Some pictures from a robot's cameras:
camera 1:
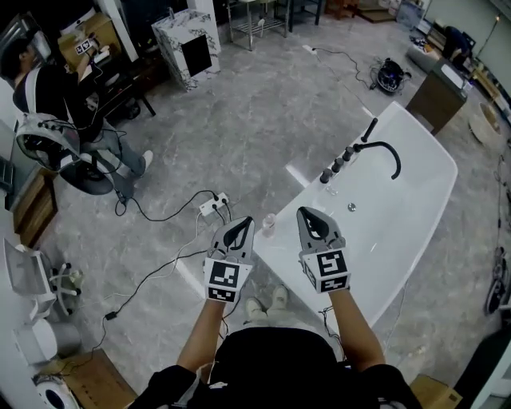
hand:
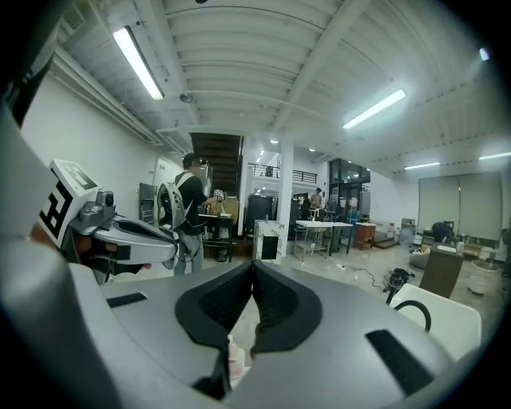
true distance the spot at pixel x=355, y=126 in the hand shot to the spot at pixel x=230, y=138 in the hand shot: 2.86 meters
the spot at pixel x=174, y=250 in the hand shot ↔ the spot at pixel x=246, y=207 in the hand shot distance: 2.72 meters
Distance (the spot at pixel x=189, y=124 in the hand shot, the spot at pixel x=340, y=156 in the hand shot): 4.04 meters
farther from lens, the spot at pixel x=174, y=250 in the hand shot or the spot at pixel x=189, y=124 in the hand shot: The spot at pixel x=189, y=124 in the hand shot
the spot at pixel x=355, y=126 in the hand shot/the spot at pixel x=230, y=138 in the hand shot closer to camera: The spot at pixel x=355, y=126 in the hand shot
